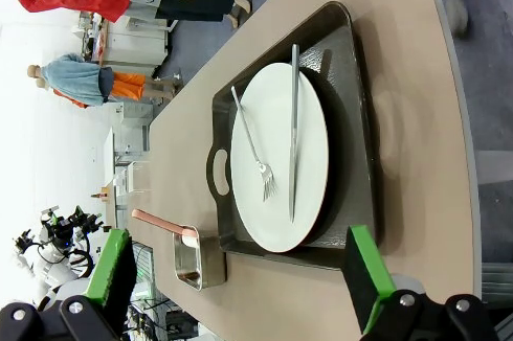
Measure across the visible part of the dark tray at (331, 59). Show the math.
Physical span ≈ 29.0 cm
Edge pixels: (277, 43), (300, 264)
Span in pixels = √((300 - 277)² + (264 - 43)²) = 222 px
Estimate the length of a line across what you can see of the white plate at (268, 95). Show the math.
Physical span ≈ 25.3 cm
Edge pixels: (279, 64), (279, 251)
Span in pixels = 251 - 64 = 187 px
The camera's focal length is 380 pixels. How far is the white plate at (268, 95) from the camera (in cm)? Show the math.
Distance = focal length × physical span / span in pixels = 380 × 25.3 / 187 = 51.4 cm
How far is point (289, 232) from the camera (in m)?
0.483
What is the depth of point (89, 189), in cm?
464.2
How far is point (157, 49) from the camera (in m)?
3.930
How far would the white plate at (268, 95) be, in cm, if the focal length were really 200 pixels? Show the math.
Distance = focal length × physical span / span in pixels = 200 × 25.3 / 187 = 27.1 cm
